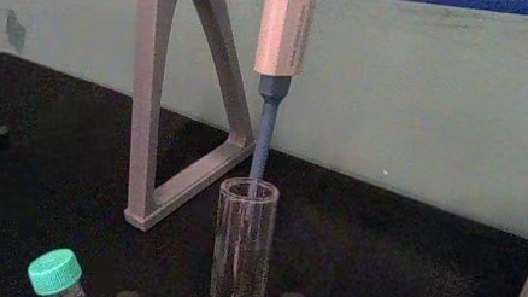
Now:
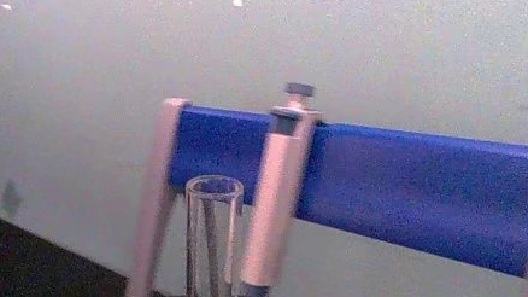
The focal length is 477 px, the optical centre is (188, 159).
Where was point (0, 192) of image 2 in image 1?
[3, 25]
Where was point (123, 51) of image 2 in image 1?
out of view
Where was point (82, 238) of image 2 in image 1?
[93, 64]
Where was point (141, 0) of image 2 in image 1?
out of view
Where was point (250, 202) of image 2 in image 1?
out of view
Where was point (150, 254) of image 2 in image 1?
[152, 59]
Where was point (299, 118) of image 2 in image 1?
out of view
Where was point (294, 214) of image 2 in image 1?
out of view
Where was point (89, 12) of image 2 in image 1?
out of view
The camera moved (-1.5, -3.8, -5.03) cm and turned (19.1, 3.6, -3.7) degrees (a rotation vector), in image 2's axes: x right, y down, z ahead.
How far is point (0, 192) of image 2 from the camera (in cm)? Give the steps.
In image 1: (3, 25)
Lens distortion: small
With the camera's turn undone = (3, 25) rotated by (-19.1, -3.6, 3.7) degrees = (-20, 174)
Disparity in x = -20 - 0 = -20 px
Pixels from centre = -20 - 188 = -208 px
Depth = (focal length * move right - pixels from centre * move ahead) / disparity = (477 * (-1.5) - (-208) * (-5.03)) / (-20) = (-715.5 - 1046.24) / (-20) = -1761.74 / (-20) = 88.1 cm
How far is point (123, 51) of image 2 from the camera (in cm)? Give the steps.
In image 1: out of view, so can't triangulate
Depth by eye ≈ 58.9 cm
